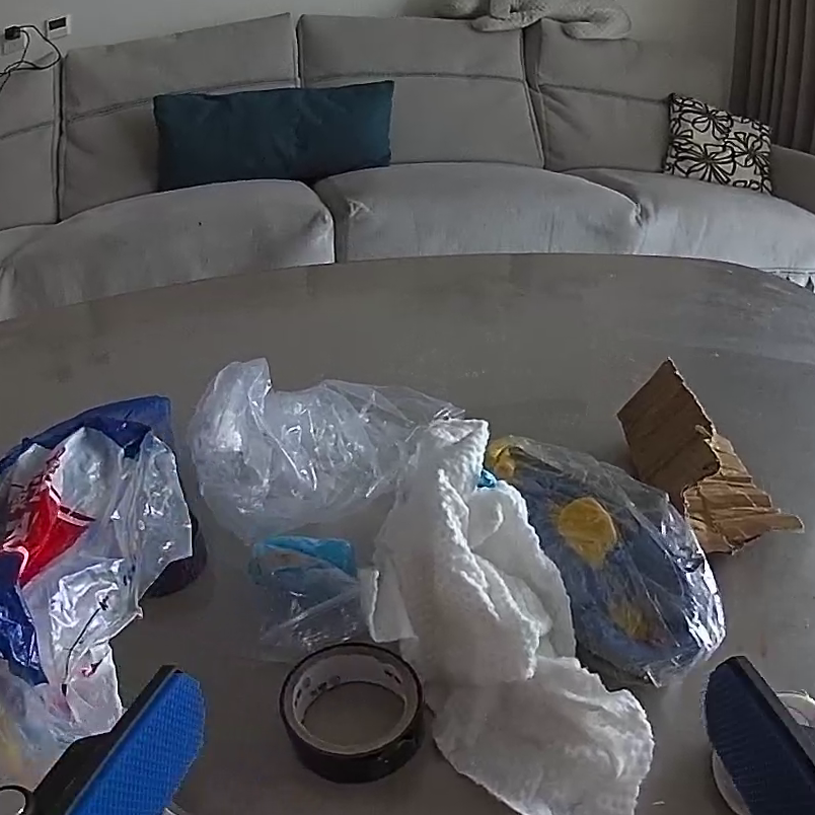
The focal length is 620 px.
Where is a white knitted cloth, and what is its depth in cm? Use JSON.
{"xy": [508, 645], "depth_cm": 19.2}
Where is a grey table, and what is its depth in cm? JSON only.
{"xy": [558, 320], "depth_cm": 53.3}
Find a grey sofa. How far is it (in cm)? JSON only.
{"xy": [354, 189], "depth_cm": 122.0}
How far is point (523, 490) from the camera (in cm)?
26.6
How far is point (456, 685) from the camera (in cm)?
20.0
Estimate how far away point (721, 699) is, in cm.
10.1
